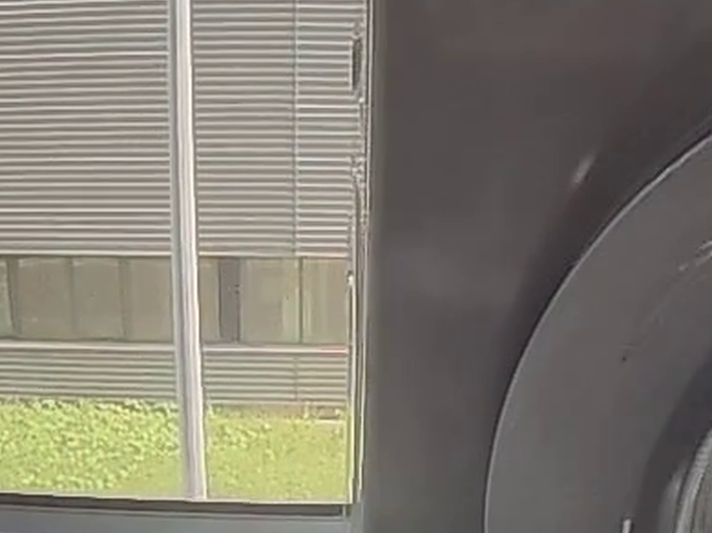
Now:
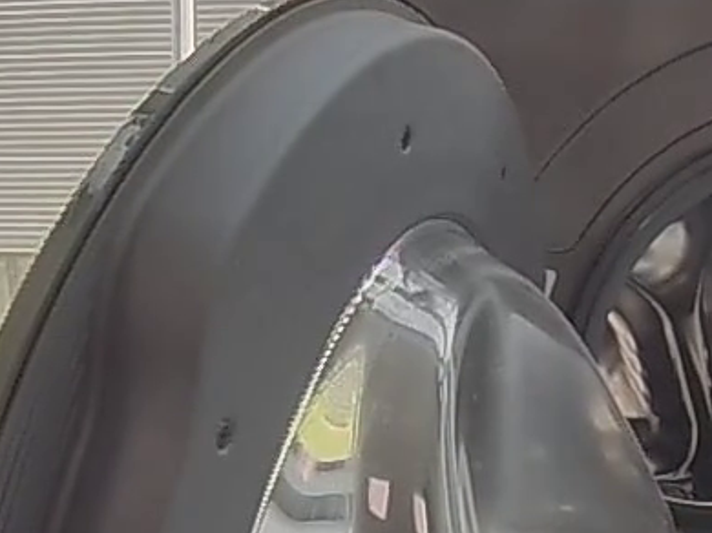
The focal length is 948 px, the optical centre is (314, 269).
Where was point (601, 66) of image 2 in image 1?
[684, 87]
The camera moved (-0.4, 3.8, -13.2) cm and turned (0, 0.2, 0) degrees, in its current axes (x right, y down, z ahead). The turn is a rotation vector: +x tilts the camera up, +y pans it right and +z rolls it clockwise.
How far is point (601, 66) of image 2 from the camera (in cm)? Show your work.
Match in image 1: (684, 87)
Lens distortion: too large to triangulate
Estimated depth ≈ 53.4 cm
